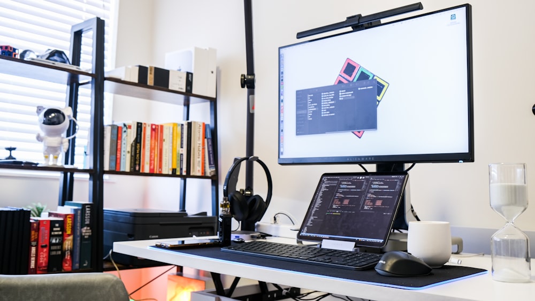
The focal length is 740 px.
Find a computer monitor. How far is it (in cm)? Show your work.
Location: (381, 94)
Edges: (280, 118), (471, 71)
Size in pixels = √((471 - 280)² + (118 - 71)²) = 197 px
Real size ≈ 48.4 cm
Depth = focal length × real size / size in pixels = 740 × 48.4 / 197 = 181.8 cm
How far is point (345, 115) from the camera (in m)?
1.869
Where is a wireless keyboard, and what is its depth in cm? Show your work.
Location: (307, 255)
Edges: (222, 247), (378, 261)
Size in pixels = √((378 - 222)² + (261 - 247)²) = 157 px
Real size ≈ 32.7 cm
Depth = focal length × real size / size in pixels = 740 × 32.7 / 157 = 154.1 cm
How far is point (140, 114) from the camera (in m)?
3.315
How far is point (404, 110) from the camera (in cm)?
178.3
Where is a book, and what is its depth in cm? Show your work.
Location: (84, 232)
Edges: (82, 201), (87, 268)
Size in pixels = √((87 - 82)² + (268 - 201)²) = 67 px
Real size ≈ 22.3 cm
Depth = focal length × real size / size in pixels = 740 × 22.3 / 67 = 246.3 cm
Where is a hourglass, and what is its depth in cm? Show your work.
Location: (510, 233)
Edges: (506, 164), (512, 282)
Size in pixels = √((512 - 506)² + (282 - 164)²) = 118 px
Real size ≈ 22.5 cm
Depth = focal length × real size / size in pixels = 740 × 22.5 / 118 = 141.1 cm
